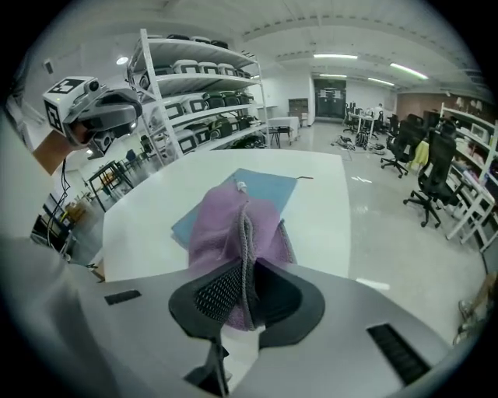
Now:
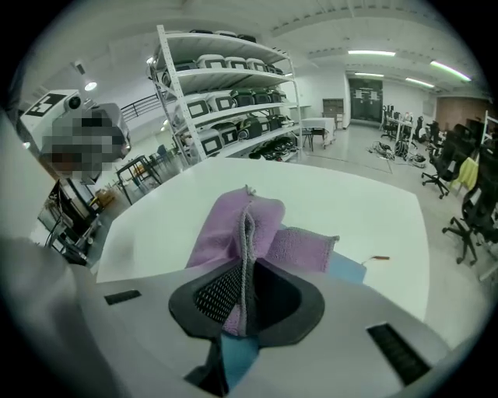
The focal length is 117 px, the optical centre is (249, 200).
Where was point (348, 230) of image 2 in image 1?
[286, 170]
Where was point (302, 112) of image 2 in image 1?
[269, 112]
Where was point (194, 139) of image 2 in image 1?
[172, 139]
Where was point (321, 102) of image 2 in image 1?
[287, 102]
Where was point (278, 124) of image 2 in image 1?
[247, 124]
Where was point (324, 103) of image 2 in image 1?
[289, 103]
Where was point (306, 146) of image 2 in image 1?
[274, 143]
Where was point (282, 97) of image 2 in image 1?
[250, 99]
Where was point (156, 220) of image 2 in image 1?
[157, 194]
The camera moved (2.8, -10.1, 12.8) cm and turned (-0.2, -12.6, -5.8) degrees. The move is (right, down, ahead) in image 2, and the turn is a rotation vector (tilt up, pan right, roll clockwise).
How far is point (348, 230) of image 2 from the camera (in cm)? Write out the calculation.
In image 1: (286, 170)
Lens distortion: too large to triangulate
Estimated depth ≈ 12.2 cm
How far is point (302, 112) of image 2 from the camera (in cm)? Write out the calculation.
In image 1: (269, 112)
Lens distortion: too large to triangulate
Estimated depth ≈ 416.3 cm
